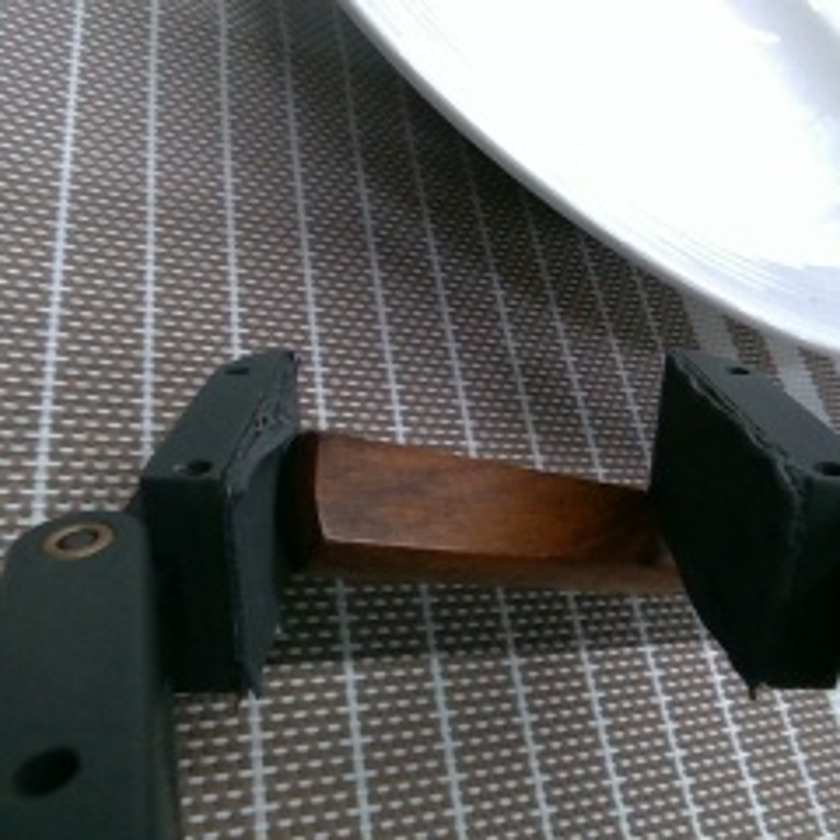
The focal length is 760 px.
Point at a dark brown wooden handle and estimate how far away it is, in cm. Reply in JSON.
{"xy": [411, 516], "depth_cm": 9.0}
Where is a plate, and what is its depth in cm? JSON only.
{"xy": [754, 134], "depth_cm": 20.7}
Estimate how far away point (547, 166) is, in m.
0.111
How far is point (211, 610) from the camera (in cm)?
7.3
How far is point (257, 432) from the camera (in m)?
0.081
